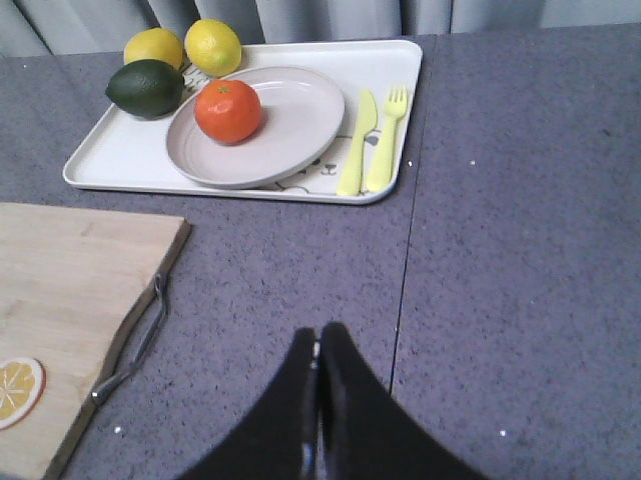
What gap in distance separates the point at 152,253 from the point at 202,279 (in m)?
0.053

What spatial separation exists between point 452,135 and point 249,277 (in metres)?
0.249

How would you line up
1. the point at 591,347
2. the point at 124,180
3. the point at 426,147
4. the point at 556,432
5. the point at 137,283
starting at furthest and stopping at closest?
the point at 124,180 → the point at 426,147 → the point at 137,283 → the point at 591,347 → the point at 556,432

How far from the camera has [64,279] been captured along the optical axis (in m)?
0.448

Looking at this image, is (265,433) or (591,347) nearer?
(265,433)

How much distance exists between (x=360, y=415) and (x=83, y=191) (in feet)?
1.784

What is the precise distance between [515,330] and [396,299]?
0.089 metres

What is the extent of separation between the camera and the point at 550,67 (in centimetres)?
54.3

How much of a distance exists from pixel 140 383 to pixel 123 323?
0.053 m

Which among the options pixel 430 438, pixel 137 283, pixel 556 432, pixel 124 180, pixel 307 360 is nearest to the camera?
pixel 430 438

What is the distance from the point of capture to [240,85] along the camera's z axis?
524mm

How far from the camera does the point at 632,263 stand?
1.233ft

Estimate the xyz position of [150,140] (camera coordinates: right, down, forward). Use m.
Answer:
(-0.196, -0.103, 0.583)

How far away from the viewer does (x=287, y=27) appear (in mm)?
668

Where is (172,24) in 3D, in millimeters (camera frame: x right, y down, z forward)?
(-207, -292, 712)

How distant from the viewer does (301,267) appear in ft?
1.404

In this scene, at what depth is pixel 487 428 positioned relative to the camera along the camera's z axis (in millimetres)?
320

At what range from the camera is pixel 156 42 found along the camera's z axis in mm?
624

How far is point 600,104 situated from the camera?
49.2cm

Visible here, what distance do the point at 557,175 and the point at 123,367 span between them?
403mm

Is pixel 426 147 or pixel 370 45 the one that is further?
pixel 370 45

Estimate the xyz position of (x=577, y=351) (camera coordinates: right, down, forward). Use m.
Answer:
(0.178, 0.085, 0.341)
